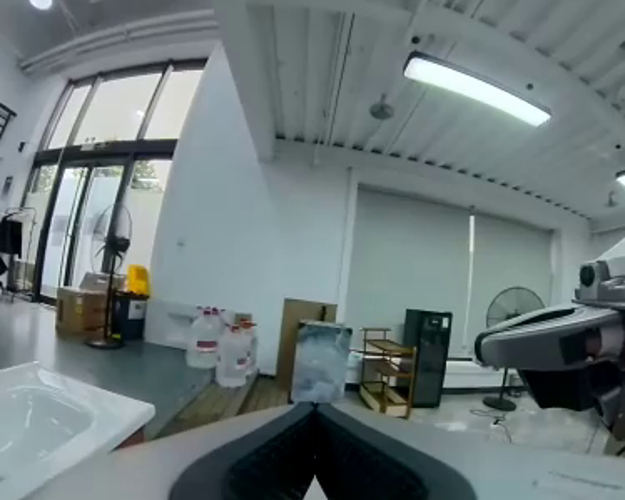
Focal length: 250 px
Input: Is point 475,270 set back farther from the camera than point 343,357?
Output: yes
Input: I'd like the distance from the camera to the small shelf near 383,375. Measure in feet.
Output: 7.6
Input: Looking at this photo, what's the depth of point 426,392, in feet?
Output: 7.2
Input: Is point 346,388 farther from the camera than point 453,238, or is it the other way around?
Output: point 453,238
Input: What's the depth to point 214,74, in feet?
Output: 10.4
Input: Compute the depth of point 365,151 in camera coordinates. Measure in feet.
Output: 10.0
